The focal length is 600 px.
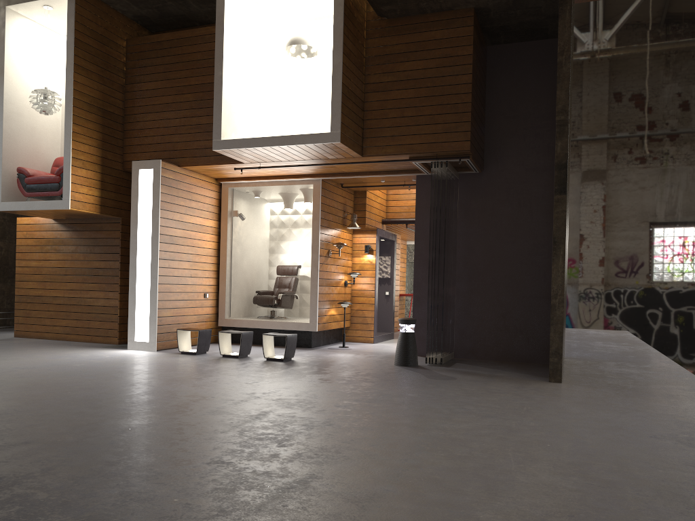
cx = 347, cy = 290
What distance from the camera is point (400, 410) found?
215 inches

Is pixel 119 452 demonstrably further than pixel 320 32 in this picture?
No

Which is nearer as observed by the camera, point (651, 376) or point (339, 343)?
point (651, 376)

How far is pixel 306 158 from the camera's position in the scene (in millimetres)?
9166

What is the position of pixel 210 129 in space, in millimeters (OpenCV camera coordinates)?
(-2248, -2653, 9883)

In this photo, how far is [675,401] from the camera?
20.7ft

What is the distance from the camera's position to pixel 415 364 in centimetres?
867

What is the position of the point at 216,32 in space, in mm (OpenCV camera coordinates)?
(-1906, -3770, 8769)

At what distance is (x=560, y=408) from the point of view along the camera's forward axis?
18.9 ft

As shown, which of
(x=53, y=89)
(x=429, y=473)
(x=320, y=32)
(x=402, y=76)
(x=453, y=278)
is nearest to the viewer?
(x=429, y=473)

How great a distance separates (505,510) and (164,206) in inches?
319

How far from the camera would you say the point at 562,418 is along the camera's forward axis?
534 cm

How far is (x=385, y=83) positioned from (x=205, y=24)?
4016 millimetres

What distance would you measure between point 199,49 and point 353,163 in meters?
3.39

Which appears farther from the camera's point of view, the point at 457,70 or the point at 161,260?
the point at 161,260

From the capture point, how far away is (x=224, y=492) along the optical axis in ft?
10.5

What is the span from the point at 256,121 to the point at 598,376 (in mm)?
6416

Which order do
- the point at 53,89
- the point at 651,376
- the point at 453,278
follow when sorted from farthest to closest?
the point at 53,89 → the point at 453,278 → the point at 651,376

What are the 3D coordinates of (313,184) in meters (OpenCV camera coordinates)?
(-0.61, -1.88, 10.61)

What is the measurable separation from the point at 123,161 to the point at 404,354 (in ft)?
19.7

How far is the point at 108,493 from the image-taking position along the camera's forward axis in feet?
10.3

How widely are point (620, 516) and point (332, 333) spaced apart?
29.3 feet

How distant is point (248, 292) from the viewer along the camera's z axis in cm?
1200
